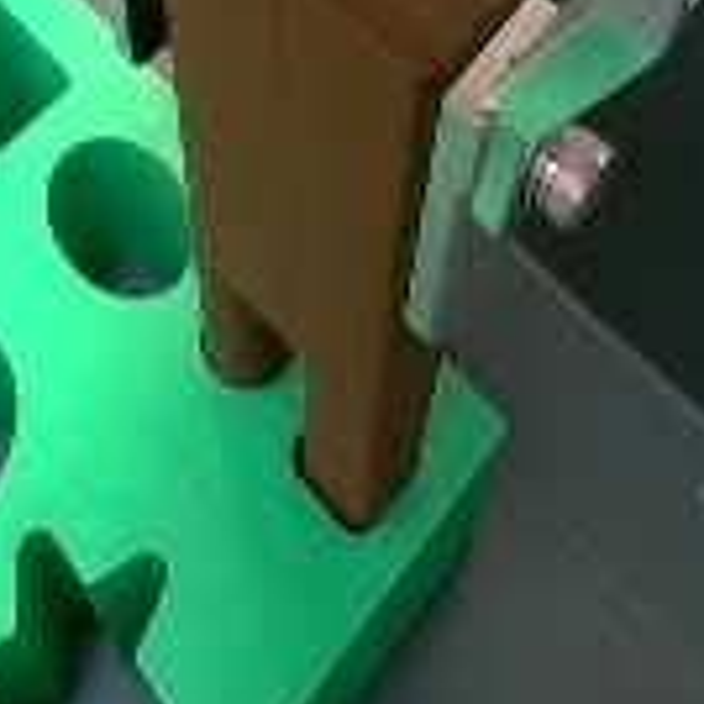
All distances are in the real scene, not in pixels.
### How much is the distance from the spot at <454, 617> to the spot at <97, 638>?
roughly 0.108 meters

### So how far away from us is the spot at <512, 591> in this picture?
roughly 0.257 meters

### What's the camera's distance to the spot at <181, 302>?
roughly 0.234 meters

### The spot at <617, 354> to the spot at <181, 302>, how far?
roughly 0.151 meters

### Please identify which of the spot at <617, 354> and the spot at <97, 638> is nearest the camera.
the spot at <97, 638>

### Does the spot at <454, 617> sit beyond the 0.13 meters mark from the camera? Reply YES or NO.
YES

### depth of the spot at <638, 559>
roughly 0.263 meters

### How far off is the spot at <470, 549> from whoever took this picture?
roughly 0.262 meters

